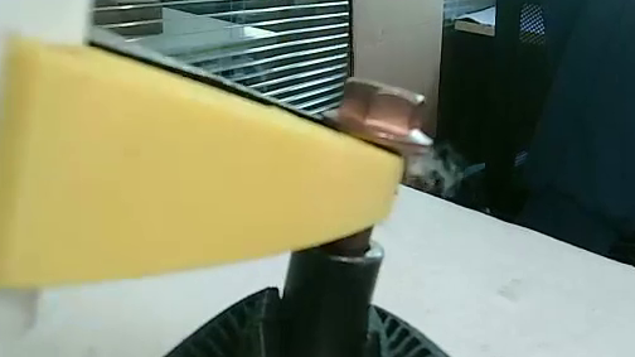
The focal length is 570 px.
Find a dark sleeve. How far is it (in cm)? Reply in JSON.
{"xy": [324, 294], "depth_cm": 11.9}
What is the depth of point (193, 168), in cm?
7.2
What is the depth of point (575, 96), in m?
0.658
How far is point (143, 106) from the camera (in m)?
0.064
